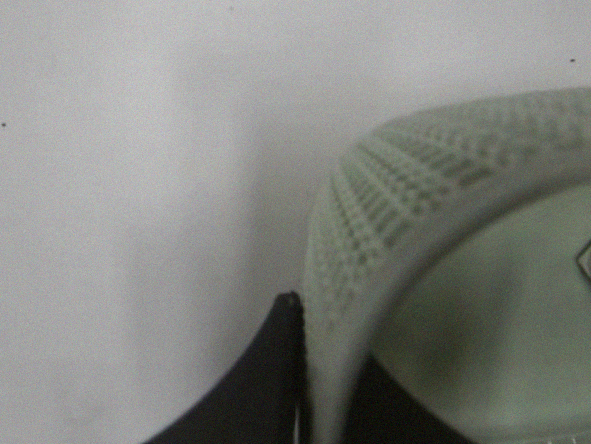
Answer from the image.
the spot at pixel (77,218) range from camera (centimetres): 15.5
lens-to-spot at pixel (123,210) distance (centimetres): 15.7
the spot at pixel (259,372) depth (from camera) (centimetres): 8.1
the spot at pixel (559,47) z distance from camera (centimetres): 16.3
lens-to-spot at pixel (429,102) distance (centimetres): 16.1
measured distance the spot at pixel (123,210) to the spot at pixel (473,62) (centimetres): 13.1
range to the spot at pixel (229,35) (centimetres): 14.6
